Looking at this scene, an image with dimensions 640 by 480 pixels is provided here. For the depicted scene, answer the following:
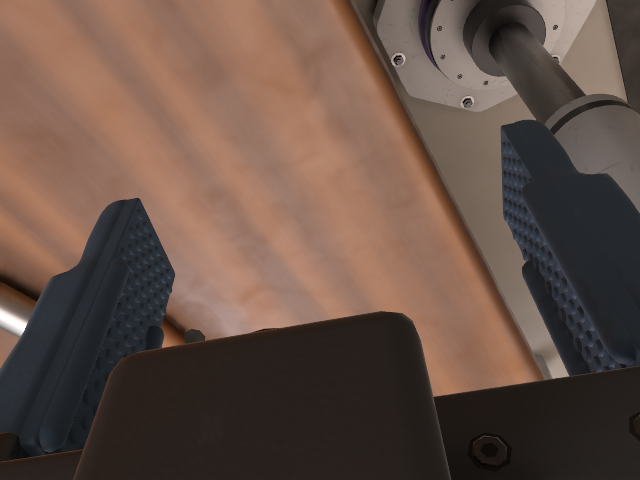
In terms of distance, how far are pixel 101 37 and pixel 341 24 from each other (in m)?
0.12

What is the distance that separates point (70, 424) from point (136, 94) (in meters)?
0.24

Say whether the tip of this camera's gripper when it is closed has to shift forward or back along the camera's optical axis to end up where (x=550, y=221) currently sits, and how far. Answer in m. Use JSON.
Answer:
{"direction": "back", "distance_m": 0.046}

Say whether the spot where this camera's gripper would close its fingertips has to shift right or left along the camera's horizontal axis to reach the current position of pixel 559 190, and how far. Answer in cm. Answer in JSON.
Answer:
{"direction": "right", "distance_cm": 4.8}

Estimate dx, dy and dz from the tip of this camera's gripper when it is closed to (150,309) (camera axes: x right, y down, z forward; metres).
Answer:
(-0.045, 0.027, -0.009)

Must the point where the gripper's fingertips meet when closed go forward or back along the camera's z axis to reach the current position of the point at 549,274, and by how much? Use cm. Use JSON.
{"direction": "back", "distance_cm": 3.6}

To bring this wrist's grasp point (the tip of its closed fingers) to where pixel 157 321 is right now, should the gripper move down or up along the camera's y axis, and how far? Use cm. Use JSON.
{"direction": "down", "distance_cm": 3.1}

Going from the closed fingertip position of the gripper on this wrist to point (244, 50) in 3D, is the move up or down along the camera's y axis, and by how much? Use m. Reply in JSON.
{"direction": "up", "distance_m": 0.087}

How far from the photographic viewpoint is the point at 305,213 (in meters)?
0.37

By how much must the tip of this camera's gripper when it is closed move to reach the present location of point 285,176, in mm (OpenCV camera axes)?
(-22, -28, 188)

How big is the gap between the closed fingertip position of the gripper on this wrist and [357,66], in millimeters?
168

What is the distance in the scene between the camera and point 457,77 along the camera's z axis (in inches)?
39.22

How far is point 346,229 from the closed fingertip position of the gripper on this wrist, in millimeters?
219

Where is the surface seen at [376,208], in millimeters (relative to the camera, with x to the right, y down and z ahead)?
(36, -20, 367)

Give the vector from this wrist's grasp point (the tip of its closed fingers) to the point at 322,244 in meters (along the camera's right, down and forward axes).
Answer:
(0.000, 0.012, 0.226)

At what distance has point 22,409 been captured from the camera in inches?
3.92

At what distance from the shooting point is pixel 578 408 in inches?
2.66

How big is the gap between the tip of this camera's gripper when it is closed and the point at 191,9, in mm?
170

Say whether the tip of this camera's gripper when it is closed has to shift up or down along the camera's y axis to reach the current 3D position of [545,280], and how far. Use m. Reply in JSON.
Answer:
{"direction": "down", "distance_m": 0.018}

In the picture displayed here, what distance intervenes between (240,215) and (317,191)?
0.167ft
